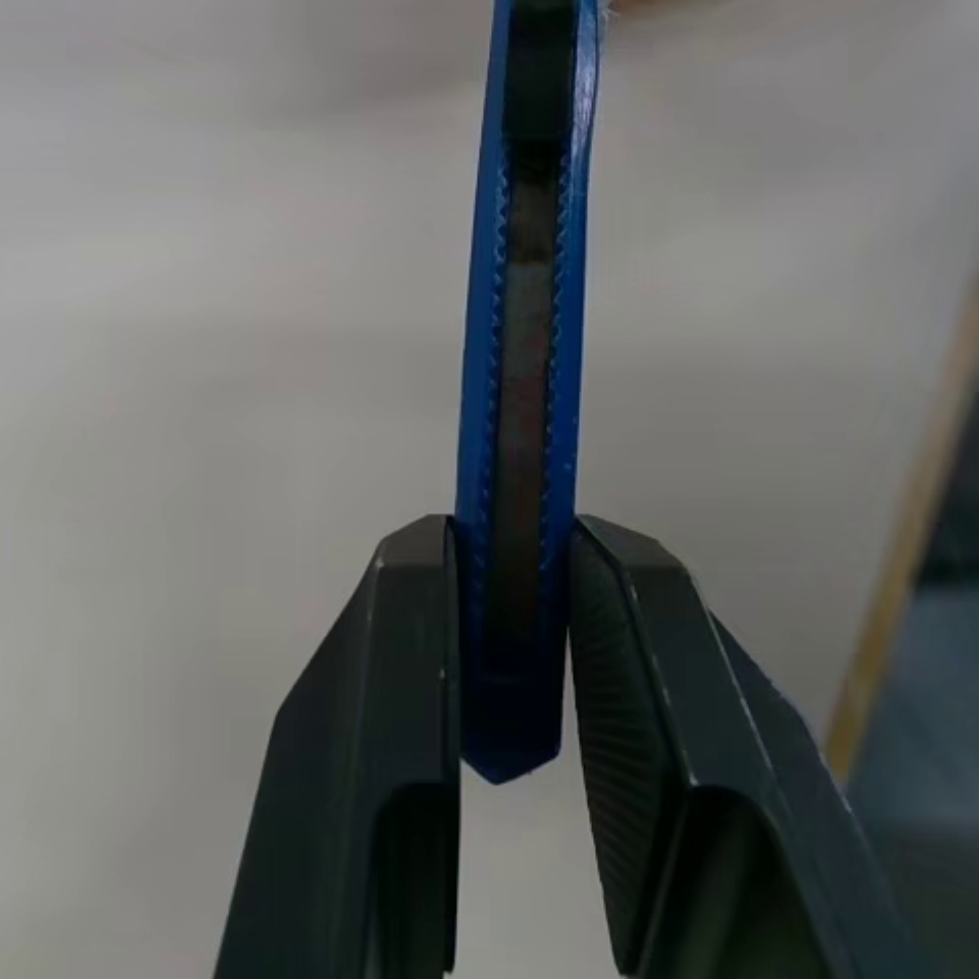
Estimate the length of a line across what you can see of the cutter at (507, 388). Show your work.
True size ≈ 1.3 cm
Endpoints: (464, 386), (580, 393)
Apparent size = sqrt((580 - 464)^2 + (393 - 386)^2) = 116 px
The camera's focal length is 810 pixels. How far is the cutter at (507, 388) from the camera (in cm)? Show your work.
Distance from the camera = focal length * true size / apparent size = 810 * 1.3 / 116 = 9.1 cm
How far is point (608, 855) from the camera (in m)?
0.073
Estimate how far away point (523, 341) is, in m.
0.094
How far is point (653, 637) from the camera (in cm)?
6.7
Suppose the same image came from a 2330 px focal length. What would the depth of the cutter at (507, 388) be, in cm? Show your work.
Distance from the camera = focal length * true size / apparent size = 2330 * 1.3 / 116 = 26.1 cm
